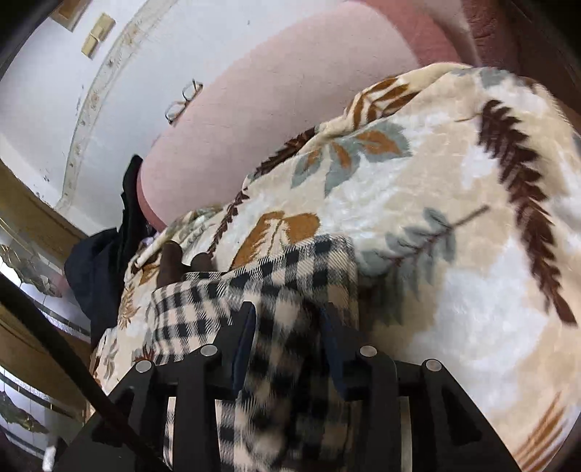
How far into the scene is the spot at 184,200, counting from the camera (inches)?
17.4
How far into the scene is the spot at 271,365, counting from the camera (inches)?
4.5
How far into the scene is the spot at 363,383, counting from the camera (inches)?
2.6
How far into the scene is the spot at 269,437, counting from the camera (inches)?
3.7
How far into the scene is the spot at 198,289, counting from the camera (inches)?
6.9
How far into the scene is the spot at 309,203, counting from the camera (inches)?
10.1
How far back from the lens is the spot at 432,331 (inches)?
4.3
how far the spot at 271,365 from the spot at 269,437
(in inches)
1.9
